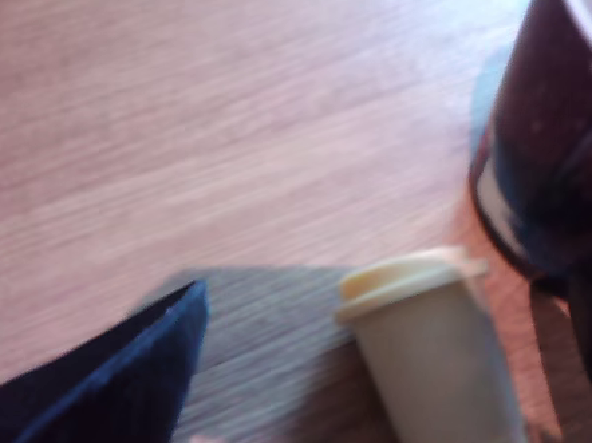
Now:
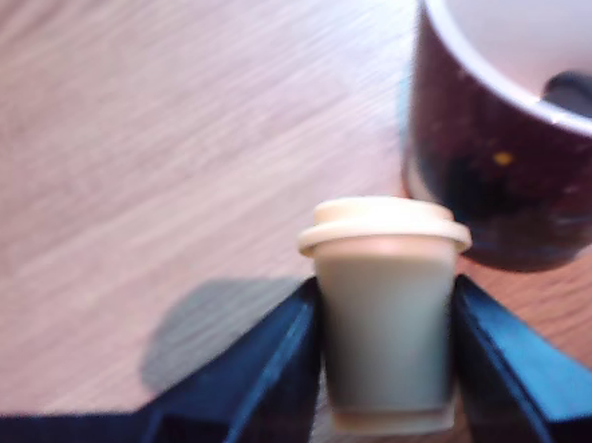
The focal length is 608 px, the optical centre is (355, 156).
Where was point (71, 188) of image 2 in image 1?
[108, 132]
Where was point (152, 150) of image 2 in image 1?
[200, 106]
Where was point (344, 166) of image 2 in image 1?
[406, 158]
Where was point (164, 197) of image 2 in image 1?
[205, 158]
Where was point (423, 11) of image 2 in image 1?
out of view
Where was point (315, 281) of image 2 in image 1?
on the gripper
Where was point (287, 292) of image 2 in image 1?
[325, 285]
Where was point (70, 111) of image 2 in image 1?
[120, 51]
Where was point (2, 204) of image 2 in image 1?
[31, 136]
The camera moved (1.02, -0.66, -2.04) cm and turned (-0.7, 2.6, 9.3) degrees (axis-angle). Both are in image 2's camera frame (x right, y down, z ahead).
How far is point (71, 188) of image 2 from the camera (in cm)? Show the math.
Same point in image 1: (108, 132)
Lens distortion: small
Corrected for the turn = (108, 132) rotated by (0.7, -2.6, -9.3) degrees = (74, 167)
Disparity in y = 167 - 188 = -21 px
Pixels from centre = 167 - 156 = 11 px
Depth = (focal length * move down - pixels from centre * move ahead) / disparity = (608 * (-0.66) - 11 * (-2.04)) / (-21) = (-401.28 - (-22.44)) / (-21) = -378.84 / (-21) = 18.0 cm
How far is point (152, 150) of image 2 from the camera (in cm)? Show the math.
Same point in image 1: (200, 106)
Lens distortion: small
Corrected for the turn = (200, 106) rotated by (0.7, -2.6, -9.3) degrees = (163, 126)
Disparity in y = 126 - 150 = -24 px
Pixels from centre = 126 - 156 = -30 px
Depth = (focal length * move down - pixels from centre * move ahead) / disparity = (608 * (-0.66) - (-30) * (-2.04)) / (-24) = (-401.28 - 61.2) / (-24) = -462.48 / (-24) = 19.3 cm
